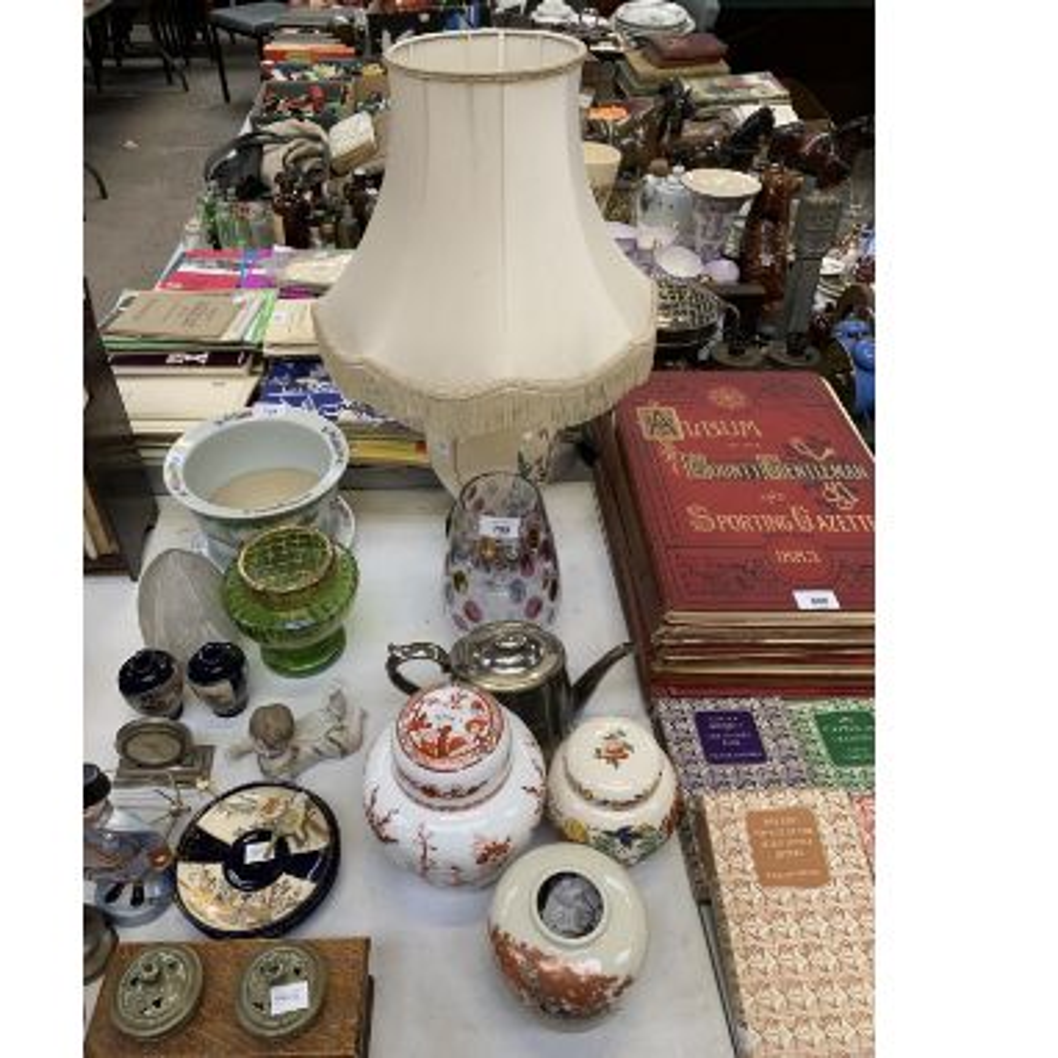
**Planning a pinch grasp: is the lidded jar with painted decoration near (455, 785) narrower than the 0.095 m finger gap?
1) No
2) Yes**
1)

